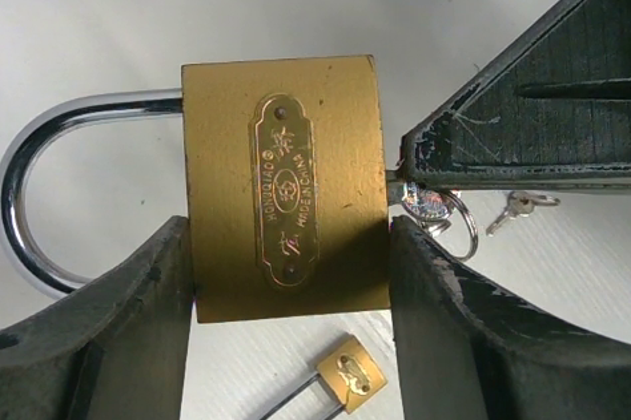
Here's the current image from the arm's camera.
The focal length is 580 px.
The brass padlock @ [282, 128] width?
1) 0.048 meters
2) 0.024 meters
1
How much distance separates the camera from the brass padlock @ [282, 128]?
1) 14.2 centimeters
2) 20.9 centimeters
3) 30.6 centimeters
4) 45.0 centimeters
1
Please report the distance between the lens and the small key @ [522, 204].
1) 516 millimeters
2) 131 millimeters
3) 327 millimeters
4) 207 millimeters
3
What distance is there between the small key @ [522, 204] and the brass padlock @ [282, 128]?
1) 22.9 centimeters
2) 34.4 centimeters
1
